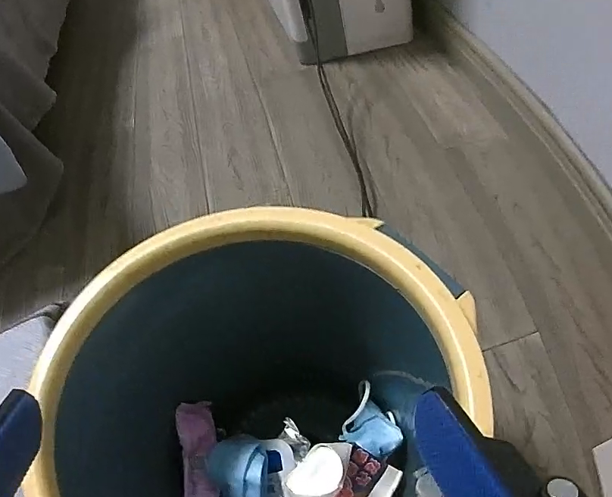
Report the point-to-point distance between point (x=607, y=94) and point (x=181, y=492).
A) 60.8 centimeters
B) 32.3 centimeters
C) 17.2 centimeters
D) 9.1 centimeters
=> A
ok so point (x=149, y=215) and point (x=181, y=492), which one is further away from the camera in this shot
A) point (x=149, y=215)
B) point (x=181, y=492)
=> A
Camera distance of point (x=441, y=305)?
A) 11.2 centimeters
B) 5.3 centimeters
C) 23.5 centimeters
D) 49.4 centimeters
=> C
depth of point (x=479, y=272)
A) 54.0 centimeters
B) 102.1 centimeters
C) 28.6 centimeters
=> A
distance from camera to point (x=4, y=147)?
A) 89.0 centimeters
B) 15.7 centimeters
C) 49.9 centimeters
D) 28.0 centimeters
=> C
